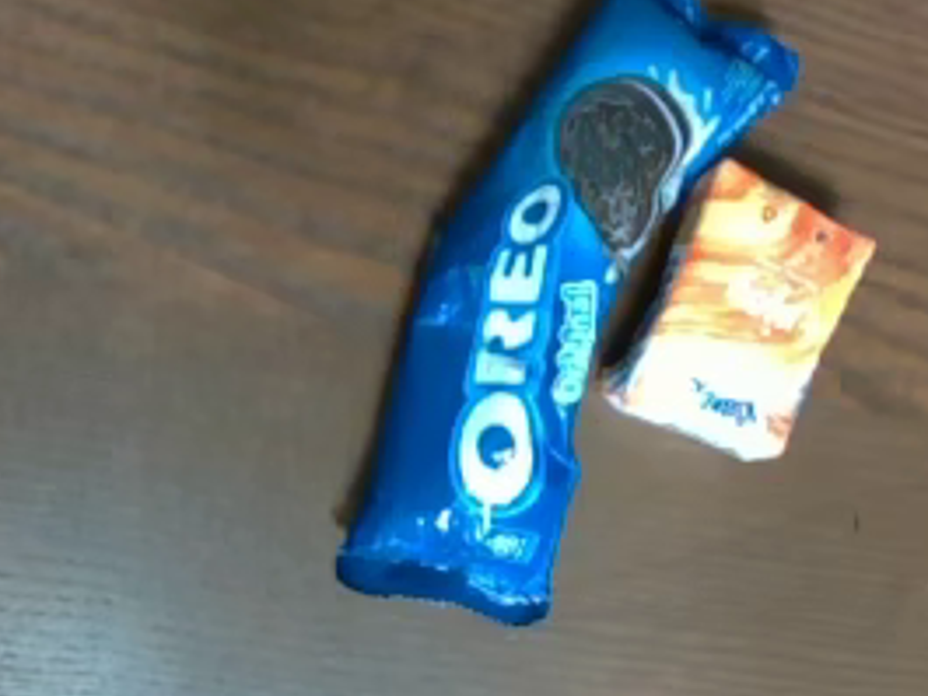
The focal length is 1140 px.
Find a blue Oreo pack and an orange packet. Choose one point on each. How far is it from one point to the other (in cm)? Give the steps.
Blue Oreo pack: pixel (667, 85), depth ≈ 30.2 cm
Orange packet: pixel (765, 264), depth ≈ 31.4 cm
Difference in the image plane ≈ 5.4 cm
Depth difference = 31.4 − 30.2 = 1.2 cm
Distance = √(difference in the image plane² + depth difference²) = √(5.4² + 1.2²) = 5.5 cm
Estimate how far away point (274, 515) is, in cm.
31.5
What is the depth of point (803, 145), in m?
0.350
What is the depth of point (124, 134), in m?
0.296
